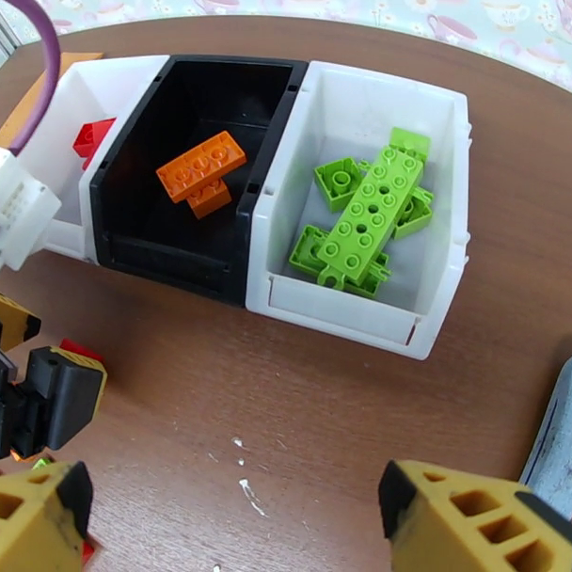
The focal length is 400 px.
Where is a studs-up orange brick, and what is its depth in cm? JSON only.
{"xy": [217, 155], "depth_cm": 28.8}
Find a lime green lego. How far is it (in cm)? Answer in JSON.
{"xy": [417, 146], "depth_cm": 26.2}
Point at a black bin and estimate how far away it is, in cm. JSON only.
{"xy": [202, 96], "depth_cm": 31.4}
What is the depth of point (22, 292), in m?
0.33
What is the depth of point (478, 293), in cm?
25.1
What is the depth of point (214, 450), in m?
0.25
